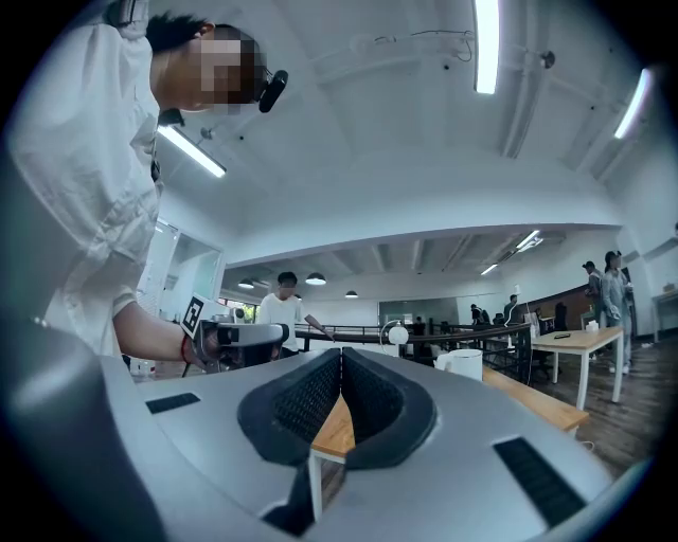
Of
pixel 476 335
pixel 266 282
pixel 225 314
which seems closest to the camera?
pixel 225 314

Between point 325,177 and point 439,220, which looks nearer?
point 439,220

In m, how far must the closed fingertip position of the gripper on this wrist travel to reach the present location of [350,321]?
6.892

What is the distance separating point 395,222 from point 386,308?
5188 mm

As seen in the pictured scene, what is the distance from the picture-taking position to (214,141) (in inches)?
71.55

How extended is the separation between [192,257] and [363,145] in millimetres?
4445

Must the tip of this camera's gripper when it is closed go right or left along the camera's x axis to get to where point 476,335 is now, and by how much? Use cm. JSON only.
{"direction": "right", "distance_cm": 137.3}

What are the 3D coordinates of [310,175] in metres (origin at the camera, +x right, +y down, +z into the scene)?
(-0.549, -1.816, 2.790)

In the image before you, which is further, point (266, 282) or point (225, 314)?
point (266, 282)

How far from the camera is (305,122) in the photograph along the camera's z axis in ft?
6.030

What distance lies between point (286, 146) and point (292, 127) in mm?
365

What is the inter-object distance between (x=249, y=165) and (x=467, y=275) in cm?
801.7

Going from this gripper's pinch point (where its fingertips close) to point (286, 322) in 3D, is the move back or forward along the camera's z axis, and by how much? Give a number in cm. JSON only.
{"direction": "forward", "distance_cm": 151.0}

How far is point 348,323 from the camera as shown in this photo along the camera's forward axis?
21.782 ft

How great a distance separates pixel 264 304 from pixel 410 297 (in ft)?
19.435

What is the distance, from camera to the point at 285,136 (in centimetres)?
202.3

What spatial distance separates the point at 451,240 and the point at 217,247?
6233 millimetres

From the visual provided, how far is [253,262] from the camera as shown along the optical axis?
2.778 meters

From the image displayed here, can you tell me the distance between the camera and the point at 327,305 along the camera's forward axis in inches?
280.12

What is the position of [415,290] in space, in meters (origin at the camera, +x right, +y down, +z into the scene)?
(3.138, 0.862, 6.203)

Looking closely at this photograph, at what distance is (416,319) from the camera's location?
5941 millimetres

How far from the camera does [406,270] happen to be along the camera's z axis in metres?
6.470

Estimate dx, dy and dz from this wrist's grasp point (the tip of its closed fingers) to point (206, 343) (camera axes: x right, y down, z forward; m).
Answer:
(-0.191, 0.057, 0.078)

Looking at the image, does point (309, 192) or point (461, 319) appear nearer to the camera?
point (309, 192)

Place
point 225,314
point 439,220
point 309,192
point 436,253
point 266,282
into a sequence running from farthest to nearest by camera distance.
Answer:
point 266,282 → point 436,253 → point 309,192 → point 439,220 → point 225,314

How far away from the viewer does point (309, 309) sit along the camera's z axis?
7.297 meters

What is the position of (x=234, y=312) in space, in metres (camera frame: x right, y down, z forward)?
(-0.192, 0.079, 0.257)
